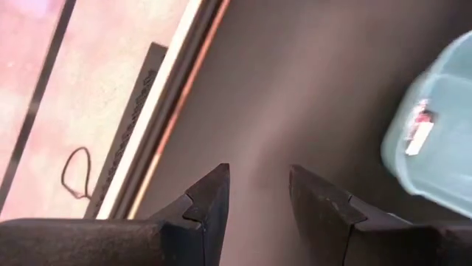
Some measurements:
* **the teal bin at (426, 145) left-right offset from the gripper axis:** 8 inches to the right
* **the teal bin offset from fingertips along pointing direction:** 6 inches
